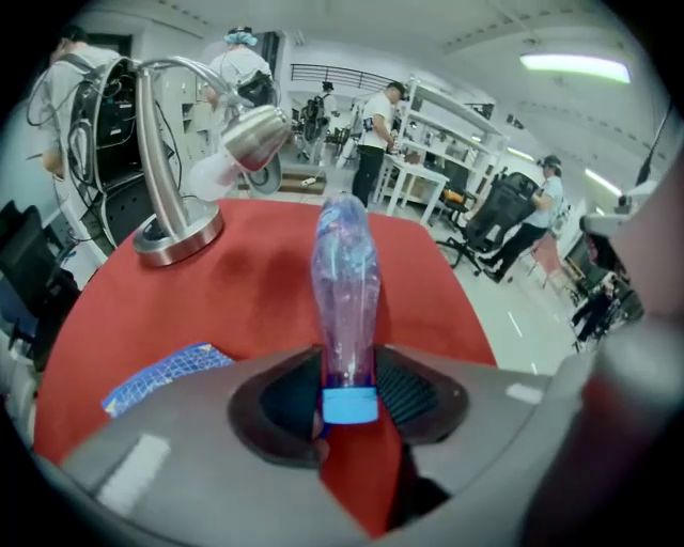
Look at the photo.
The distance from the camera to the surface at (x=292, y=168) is 2496 mm.
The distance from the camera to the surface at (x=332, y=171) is 2658 mm.
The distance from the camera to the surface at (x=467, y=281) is 1494 mm.
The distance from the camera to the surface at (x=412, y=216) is 2358 mm.
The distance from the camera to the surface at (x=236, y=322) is 129 mm.
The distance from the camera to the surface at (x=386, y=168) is 2209 mm.
